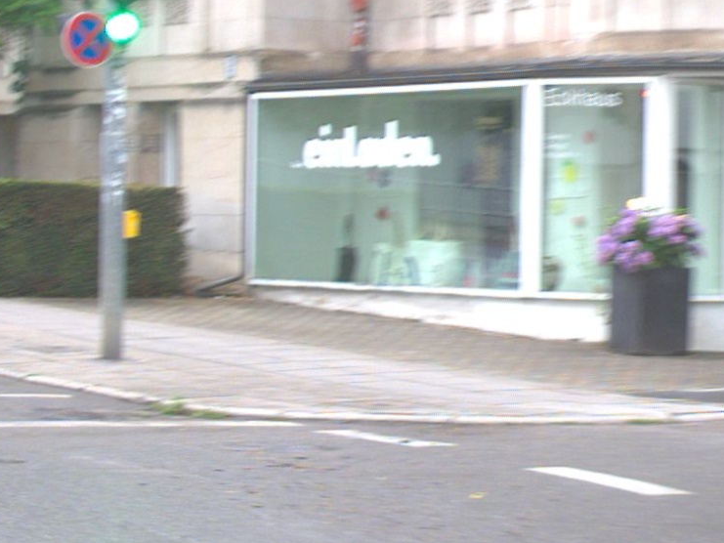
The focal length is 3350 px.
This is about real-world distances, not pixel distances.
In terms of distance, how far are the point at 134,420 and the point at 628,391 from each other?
4.01 metres

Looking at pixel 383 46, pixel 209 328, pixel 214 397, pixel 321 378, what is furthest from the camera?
pixel 383 46

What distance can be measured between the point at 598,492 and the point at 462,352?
11057 millimetres

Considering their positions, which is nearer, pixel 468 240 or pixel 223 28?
pixel 468 240

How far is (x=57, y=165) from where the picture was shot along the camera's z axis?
37.1 metres

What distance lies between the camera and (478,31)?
31816 mm

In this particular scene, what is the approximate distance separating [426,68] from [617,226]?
4530 mm

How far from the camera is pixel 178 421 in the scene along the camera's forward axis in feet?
72.8

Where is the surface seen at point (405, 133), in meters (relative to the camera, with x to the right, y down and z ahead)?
(0.42, -1.34, 32.62)

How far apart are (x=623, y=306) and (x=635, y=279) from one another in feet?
3.23

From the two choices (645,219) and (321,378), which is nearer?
(321,378)

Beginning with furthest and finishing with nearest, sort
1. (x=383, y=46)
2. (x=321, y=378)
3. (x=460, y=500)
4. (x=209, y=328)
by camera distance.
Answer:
1. (x=383, y=46)
2. (x=209, y=328)
3. (x=321, y=378)
4. (x=460, y=500)

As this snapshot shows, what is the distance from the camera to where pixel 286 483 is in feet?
54.9

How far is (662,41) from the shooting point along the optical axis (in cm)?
2848

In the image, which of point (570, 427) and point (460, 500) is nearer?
point (460, 500)

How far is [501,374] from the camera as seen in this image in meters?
25.5

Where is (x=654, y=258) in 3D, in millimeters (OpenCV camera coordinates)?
(2331, -107, 26646)

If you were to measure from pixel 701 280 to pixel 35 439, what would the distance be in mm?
8543

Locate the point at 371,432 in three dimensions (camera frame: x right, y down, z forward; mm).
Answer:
(59, 994, 20924)

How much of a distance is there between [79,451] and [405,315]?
11.7m

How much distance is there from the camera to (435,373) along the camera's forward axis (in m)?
25.3

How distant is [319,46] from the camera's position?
32728 mm

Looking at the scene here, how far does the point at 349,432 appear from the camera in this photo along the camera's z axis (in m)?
21.0
